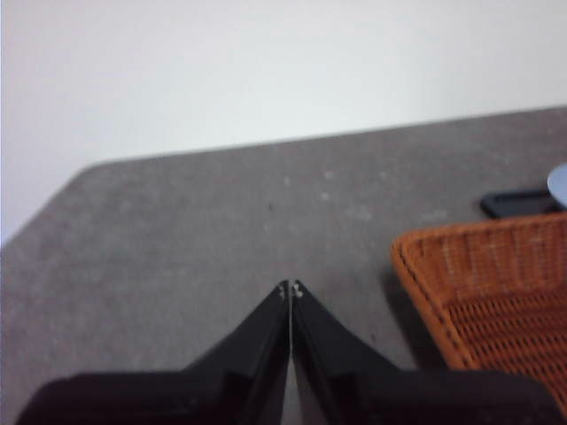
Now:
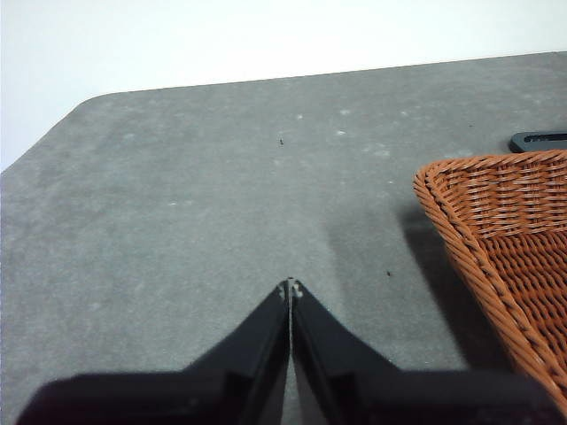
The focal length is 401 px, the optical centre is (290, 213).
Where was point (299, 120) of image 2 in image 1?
[286, 185]
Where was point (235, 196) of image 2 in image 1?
[227, 262]
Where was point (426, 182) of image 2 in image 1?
[400, 252]
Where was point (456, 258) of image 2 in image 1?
[428, 328]
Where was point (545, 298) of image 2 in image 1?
[515, 358]
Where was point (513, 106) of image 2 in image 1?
[483, 166]
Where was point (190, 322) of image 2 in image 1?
hidden
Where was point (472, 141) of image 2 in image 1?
[447, 201]
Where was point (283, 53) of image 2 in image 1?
[270, 120]
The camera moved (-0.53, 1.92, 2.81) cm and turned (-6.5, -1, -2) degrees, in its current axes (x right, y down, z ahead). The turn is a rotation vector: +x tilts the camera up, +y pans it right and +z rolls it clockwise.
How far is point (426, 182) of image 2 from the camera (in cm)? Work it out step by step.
In image 1: (400, 252)
Lens distortion: small
With the camera's turn undone = (400, 252) rotated by (6.5, 1, 2) degrees = (406, 210)
Shift in y = 210 − 182 = 28 px
Pixels from centre = 210 − 213 = -3 px
Depth = (focal length × move down − pixels from centre × move ahead) ÷ shift = (401 × 1.92 − (-3) × 2.81) ÷ 28 = (769.92 − (-8.43)) ÷ 28 = 778.35 ÷ 28 = 27.8 cm
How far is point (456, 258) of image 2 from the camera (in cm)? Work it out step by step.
In image 1: (428, 328)
Lens distortion: small
With the camera's turn undone = (428, 328) rotated by (6.5, 1, 2) degrees = (429, 285)
Shift in x = 429 − 456 = -27 px
Pixels from centre = 429 − 290 = 139 px
Depth = (focal length × move right − pixels from centre × move ahead) ÷ shift = (401 × (-0.53) − 139 × 2.81) ÷ (-27) = (-212.53 − 390.59) ÷ (-27) = -603.12 ÷ (-27) = 22.3 cm
